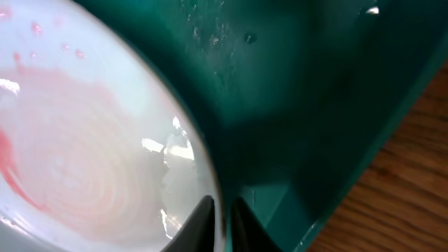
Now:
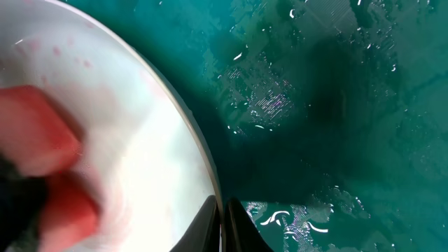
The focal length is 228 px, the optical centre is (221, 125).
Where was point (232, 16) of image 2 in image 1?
out of view
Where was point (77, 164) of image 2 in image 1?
out of view
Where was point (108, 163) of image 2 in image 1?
out of view
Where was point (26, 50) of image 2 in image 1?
out of view
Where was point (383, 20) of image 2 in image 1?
out of view
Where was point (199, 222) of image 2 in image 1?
on the gripper
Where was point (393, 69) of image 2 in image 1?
out of view
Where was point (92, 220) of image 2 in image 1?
out of view
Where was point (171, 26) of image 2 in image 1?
out of view
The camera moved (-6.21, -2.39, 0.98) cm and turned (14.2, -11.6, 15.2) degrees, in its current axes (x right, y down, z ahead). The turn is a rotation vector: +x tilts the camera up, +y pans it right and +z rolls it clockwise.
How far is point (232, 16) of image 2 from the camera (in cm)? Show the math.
In image 1: out of view, so can't triangulate
Depth by eye ≈ 8.4 cm
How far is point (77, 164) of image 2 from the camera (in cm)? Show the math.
In image 1: out of view, so can't triangulate
Depth by eye ≈ 12.6 cm
